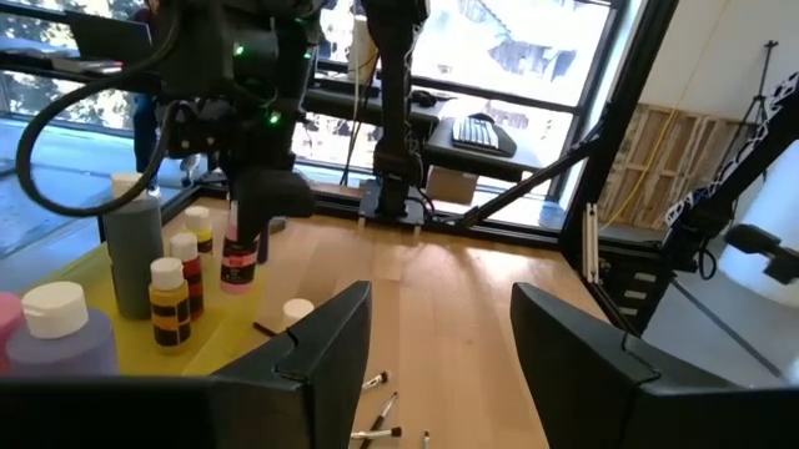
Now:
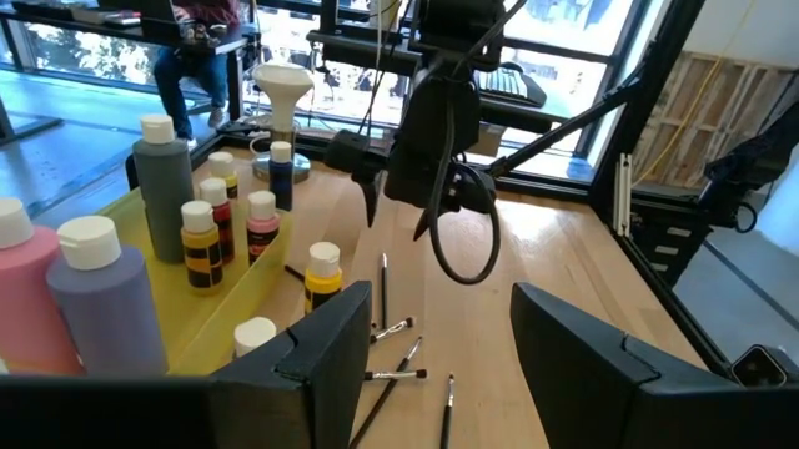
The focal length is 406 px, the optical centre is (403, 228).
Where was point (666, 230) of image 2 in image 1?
[633, 275]
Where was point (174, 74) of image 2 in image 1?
[150, 121]
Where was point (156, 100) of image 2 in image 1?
[131, 145]
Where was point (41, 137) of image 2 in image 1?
[7, 182]
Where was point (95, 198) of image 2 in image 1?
[61, 244]
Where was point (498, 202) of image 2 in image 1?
[472, 251]
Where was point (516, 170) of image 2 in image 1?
[489, 218]
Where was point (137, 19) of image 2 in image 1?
[119, 68]
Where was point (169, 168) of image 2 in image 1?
[138, 226]
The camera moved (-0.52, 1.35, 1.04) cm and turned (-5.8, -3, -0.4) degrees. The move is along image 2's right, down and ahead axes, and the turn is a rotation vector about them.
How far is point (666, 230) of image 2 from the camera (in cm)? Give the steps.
Same point in image 1: (633, 275)
Lens distortion: small
Without the rotation = (633, 275) rotated by (5.8, 3, 0.4) degrees = (660, 236)
Parallax in x = 660 - 666 = -6 px, too small to triangulate
Estimated depth ≈ 79.9 cm
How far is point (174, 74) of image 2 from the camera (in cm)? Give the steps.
Same point in image 1: (150, 121)
Lens distortion: small
Without the rotation = (150, 121) rotated by (5.8, 3, 0.4) degrees = (172, 78)
Parallax in y = 78 - 74 = 4 px, too small to triangulate
Estimated depth ≈ 227.2 cm
